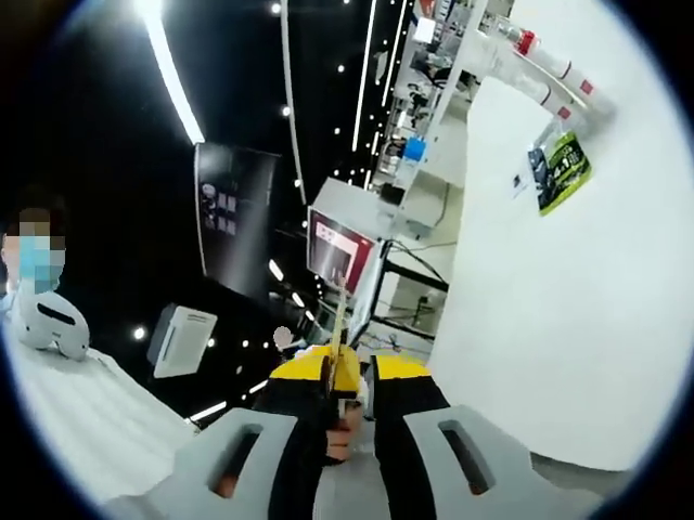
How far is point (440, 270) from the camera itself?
2059 millimetres

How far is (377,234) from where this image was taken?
446.1cm

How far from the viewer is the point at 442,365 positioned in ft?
1.226

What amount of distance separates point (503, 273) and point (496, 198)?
20.3cm

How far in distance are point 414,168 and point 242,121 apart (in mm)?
2346

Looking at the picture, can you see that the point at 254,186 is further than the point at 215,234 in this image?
No

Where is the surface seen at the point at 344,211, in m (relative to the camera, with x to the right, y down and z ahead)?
(-0.104, -0.906, 4.662)

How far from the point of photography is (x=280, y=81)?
2244 mm

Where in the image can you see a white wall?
(553, 314)

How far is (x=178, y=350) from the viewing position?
1.937 metres

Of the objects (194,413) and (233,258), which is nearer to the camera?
(233,258)

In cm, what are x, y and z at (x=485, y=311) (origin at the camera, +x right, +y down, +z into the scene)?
(22.3, 9.2, 32.2)

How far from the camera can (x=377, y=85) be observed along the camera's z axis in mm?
4536

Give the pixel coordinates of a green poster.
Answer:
(562, 165)

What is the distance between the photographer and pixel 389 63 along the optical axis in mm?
3999

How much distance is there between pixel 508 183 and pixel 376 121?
5.707m

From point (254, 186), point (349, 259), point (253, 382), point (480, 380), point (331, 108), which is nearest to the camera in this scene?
point (480, 380)

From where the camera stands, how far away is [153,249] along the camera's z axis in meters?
1.688

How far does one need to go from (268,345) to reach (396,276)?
4017 mm
